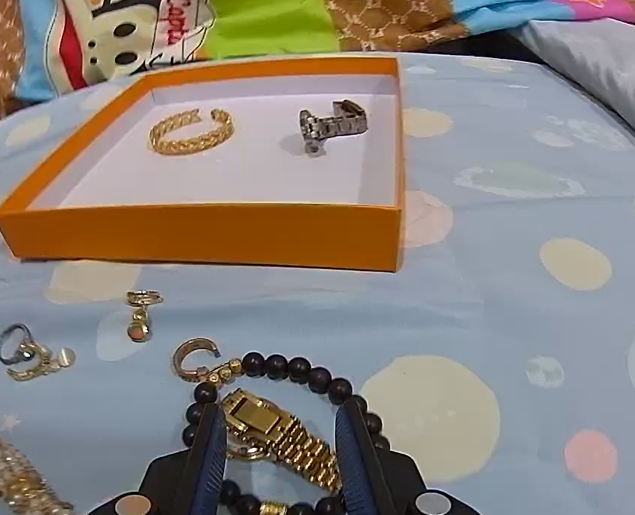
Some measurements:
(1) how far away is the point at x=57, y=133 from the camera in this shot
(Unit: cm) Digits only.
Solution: 35.8
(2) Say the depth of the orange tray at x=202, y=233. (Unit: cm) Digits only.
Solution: 19.1
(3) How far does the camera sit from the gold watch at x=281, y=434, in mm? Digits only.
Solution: 127
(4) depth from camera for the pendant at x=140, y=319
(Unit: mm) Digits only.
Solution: 176
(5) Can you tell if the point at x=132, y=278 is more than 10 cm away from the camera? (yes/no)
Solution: Yes.
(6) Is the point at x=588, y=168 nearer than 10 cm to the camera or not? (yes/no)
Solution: No.
